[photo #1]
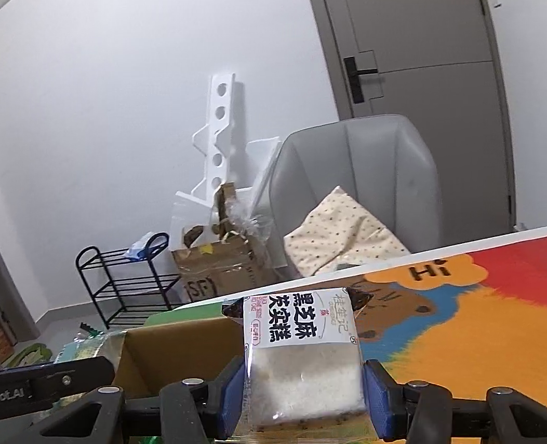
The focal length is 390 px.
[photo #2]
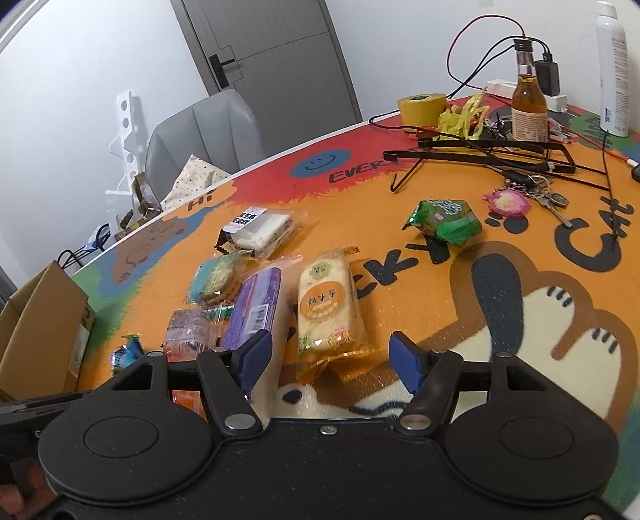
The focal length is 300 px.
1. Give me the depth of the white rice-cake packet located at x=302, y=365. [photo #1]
5.0 in.
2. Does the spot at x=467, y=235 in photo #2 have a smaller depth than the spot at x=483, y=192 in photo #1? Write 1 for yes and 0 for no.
1
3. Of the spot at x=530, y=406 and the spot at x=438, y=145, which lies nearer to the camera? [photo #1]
The spot at x=530, y=406.
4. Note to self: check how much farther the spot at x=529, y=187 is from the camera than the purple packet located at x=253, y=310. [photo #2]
1.9 in.
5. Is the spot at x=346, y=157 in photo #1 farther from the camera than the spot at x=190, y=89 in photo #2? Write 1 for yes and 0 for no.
0
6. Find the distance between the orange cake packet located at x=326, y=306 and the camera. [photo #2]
7.3 in.
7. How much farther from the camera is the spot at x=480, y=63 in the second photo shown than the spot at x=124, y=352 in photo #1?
11.9 in.
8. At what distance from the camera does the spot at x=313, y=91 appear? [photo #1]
72.4 in.
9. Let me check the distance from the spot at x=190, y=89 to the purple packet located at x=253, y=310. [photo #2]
73.9 in.
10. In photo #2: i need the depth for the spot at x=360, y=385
6.4 in.
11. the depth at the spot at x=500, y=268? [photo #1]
17.5 in.
